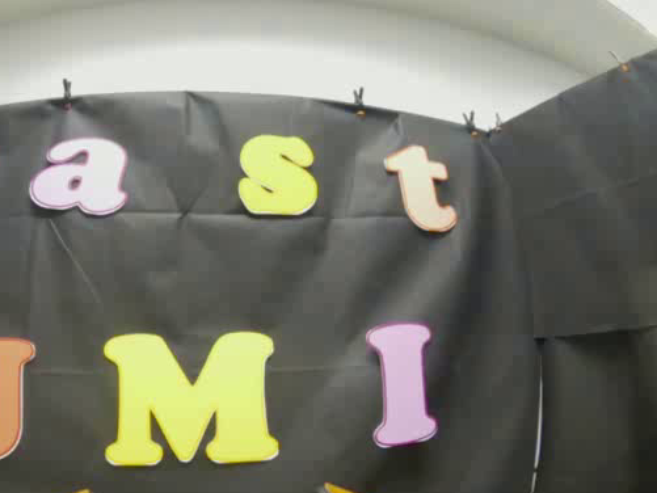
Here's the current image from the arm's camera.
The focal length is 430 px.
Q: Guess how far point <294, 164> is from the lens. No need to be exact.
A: 1166 mm.
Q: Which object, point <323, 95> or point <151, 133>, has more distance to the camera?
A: Point <323, 95>.
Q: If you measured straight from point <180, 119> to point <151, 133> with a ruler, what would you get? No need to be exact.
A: 97 mm.
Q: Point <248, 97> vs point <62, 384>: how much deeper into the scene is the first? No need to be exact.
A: 589 mm.
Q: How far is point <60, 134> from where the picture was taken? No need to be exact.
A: 1006 mm.
